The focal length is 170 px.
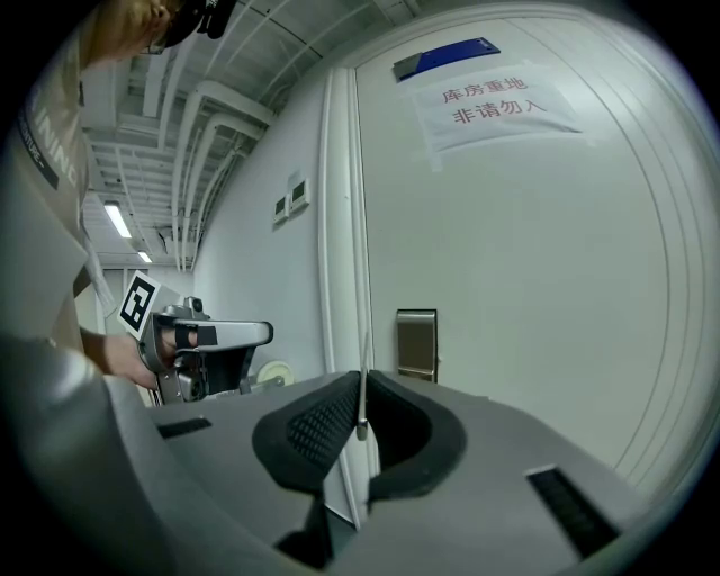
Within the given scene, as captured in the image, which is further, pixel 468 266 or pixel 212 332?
pixel 468 266

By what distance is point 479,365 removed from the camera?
0.218m

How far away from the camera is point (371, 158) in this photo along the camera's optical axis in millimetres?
327

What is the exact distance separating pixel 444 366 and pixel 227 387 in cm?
31.9

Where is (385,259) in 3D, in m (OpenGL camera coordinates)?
(0.044, 0.054, -0.316)

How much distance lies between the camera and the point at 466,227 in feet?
0.754

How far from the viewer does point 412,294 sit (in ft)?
0.937

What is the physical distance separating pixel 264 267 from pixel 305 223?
28.6 centimetres

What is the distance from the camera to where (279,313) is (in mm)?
536

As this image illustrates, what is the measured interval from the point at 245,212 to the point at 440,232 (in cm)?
99.5

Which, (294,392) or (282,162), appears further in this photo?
(282,162)

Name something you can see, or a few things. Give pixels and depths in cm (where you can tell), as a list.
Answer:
- lock plate (416, 342): 27.0 cm
- key (362, 387)

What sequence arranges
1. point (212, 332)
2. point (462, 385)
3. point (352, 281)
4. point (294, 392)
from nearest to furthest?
point (294, 392) → point (212, 332) → point (462, 385) → point (352, 281)

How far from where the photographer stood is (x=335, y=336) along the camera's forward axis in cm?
35.9

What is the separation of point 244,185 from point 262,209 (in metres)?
0.500

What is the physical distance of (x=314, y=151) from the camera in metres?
0.437

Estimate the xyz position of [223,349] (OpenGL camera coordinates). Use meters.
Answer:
(-0.136, -0.060, -0.134)

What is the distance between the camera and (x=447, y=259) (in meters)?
0.250
